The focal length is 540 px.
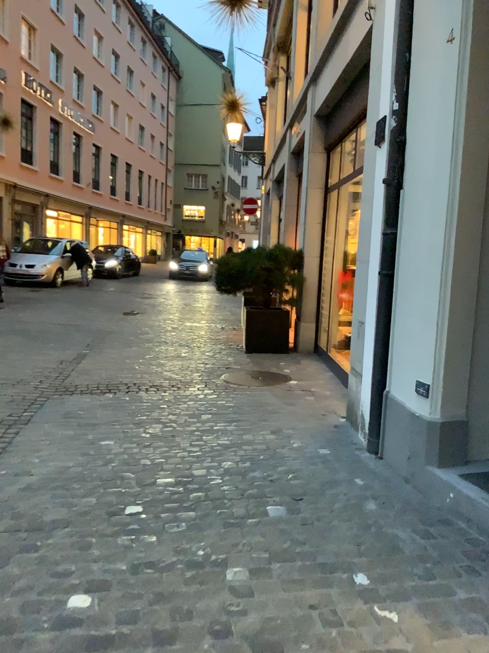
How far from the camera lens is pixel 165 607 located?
6.40 feet

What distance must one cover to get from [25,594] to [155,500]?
2.85ft

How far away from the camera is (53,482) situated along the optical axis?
3016mm

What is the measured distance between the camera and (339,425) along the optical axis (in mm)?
4148

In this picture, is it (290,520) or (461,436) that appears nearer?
(290,520)

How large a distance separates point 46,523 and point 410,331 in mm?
2196

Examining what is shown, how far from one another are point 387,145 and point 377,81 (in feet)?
2.14

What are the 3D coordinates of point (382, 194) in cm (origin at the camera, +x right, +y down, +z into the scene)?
(93, -84, 363)

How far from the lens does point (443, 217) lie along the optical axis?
2.77m

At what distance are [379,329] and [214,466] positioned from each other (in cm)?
142

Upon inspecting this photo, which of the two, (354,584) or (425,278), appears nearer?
(354,584)

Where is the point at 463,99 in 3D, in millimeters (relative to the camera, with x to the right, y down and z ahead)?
(1081, -1078, 2656)

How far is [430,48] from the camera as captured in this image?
3.01 m

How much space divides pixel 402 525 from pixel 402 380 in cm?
92

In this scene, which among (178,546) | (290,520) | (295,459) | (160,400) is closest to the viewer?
(178,546)

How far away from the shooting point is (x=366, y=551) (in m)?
2.35

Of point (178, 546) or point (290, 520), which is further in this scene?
point (290, 520)

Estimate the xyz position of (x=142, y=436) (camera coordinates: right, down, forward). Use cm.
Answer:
(-71, 82, 381)

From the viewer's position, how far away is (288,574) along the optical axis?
2.17 m

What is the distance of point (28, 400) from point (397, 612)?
351 cm

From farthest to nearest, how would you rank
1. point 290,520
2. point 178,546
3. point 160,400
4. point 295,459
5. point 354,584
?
point 160,400
point 295,459
point 290,520
point 178,546
point 354,584

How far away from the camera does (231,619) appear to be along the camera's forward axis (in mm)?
1892

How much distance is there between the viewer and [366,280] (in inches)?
155
